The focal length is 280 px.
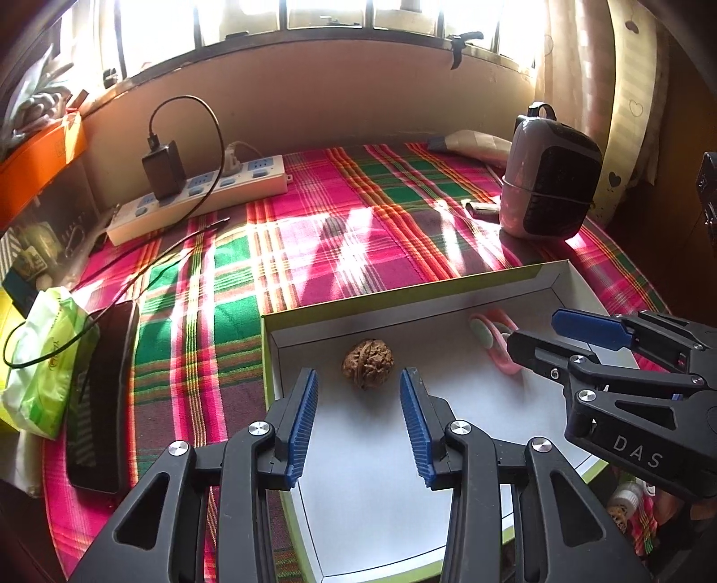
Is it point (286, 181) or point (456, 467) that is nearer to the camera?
point (456, 467)

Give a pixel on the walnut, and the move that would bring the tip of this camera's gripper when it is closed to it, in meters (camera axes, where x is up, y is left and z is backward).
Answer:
[368,363], offset (0.004, -0.005, -0.013)

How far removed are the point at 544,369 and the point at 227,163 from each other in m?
0.369

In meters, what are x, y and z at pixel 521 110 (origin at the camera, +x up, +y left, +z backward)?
(0.455, -0.383, -0.441)

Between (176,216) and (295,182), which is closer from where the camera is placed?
(176,216)

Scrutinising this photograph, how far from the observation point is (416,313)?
180 mm

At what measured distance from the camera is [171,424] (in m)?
0.136

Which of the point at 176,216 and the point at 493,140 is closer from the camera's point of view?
the point at 176,216

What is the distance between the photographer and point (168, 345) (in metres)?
0.171

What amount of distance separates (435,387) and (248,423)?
113mm

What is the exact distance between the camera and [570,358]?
3.56 inches

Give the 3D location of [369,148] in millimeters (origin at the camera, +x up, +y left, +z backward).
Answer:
(257, -18, -404)

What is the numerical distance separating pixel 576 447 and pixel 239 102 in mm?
573

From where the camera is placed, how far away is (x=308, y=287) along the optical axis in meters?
0.207

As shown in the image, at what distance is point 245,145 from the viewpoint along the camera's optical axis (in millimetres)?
330

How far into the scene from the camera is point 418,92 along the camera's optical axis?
38.7cm

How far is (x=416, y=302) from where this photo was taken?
172mm

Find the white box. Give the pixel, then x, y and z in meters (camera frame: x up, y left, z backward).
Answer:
(448, 296), at (0.005, -0.060, -0.176)

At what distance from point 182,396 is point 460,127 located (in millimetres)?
619
